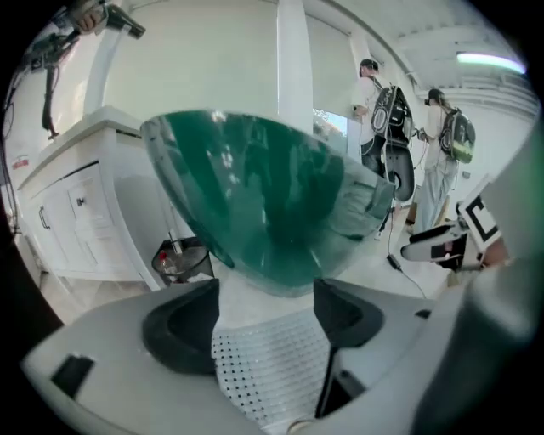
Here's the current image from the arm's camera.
The range from the camera to point <332, 126> is 1226 millimetres.
The distance from the camera to point <373, 244> comes out to 916 millimetres.
Of point <206, 266> and point <163, 249>, the one farther from the camera is point <163, 249>.
In camera coordinates, point <160, 211> has a depth of 632 millimetres.
From the lens, point <256, 314> is about 462 millimetres away.
Point <168, 220> is at a depth of 719 millimetres.
Point <163, 249> lies at a distance from point <160, 211> of about 364 millimetres.
The straight-line distance between point <332, 126> and point <256, 314> is 1828 millimetres.
